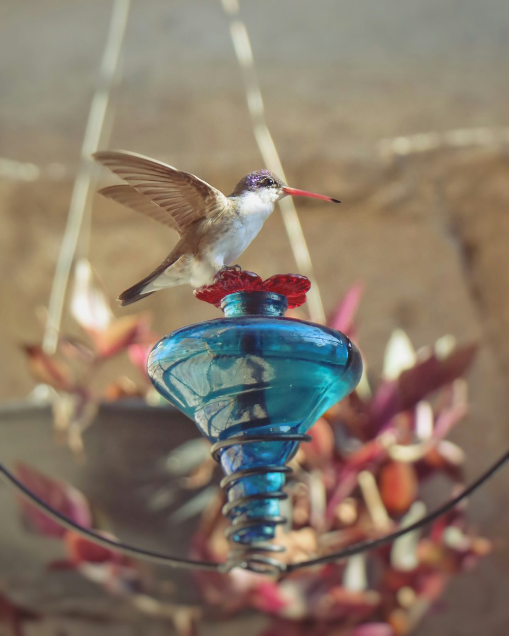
Query: how wide the blue glass feeder at x=254, y=392 is (centimetres)?
Result: 7.8 centimetres.
Query: Could you estimate how far the red plastic flower at x=254, y=283 is from the camera (centimetres)?
Result: 46.5 centimetres.
Query: The blue glass feeder at x=254, y=392 — real length (centimetres)?
Result: 11.7 centimetres.
Query: I'd like the real length of the hummingbird at x=194, y=217, please. (Unit: centimetres)
Result: 10.1 centimetres.
Query: what depth is the metal spring at x=245, y=522 at
(Unit: centimetres)
Result: 46.1 centimetres.
Query: how far away is the blue glass feeder at x=254, y=392 from the metal spring at x=245, y=522
(Unit: centimetres)
Result: 5.8 centimetres.
